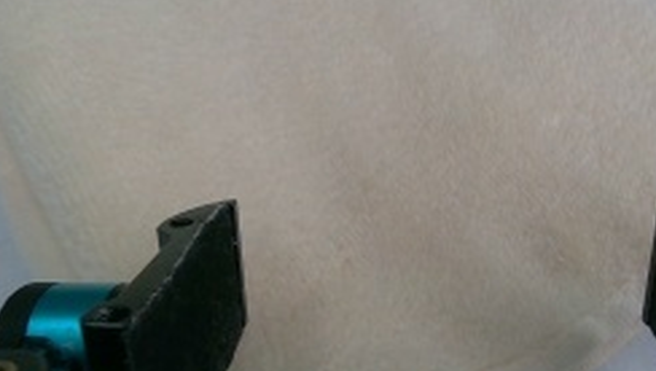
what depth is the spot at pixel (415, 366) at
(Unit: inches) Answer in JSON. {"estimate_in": 3.7}
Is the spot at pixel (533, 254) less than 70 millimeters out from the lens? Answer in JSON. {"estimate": false}
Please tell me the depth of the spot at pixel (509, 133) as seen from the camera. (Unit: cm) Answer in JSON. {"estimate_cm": 12.7}
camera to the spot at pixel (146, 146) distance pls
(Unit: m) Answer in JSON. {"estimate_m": 0.135}
